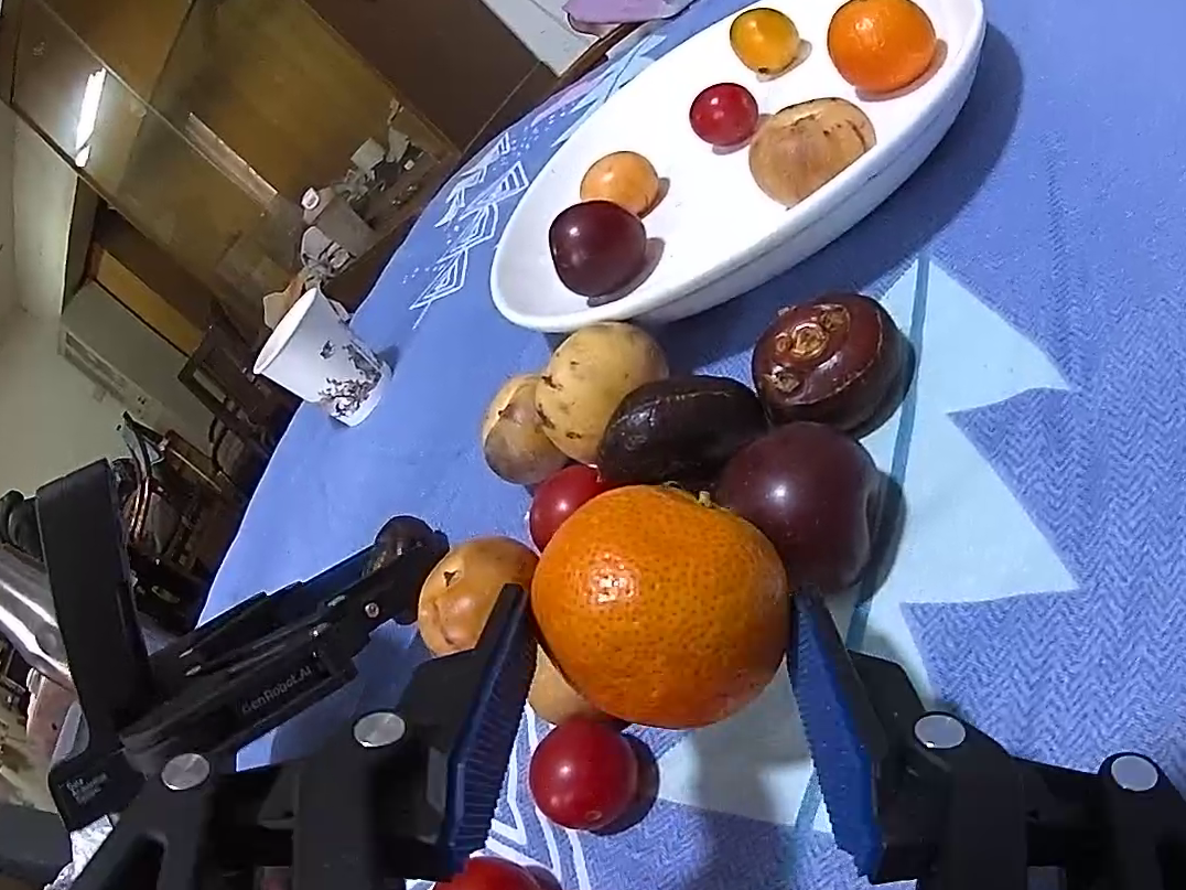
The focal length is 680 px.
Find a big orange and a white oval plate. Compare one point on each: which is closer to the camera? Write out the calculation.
Big orange: pixel (656, 591), depth ≈ 10.1 cm
White oval plate: pixel (772, 233), depth ≈ 18.6 cm
Comparison: 10.1 < 18.6
Closer to the camera: big orange
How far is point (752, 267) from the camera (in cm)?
20.0
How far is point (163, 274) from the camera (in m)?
3.15
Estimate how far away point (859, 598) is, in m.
0.15
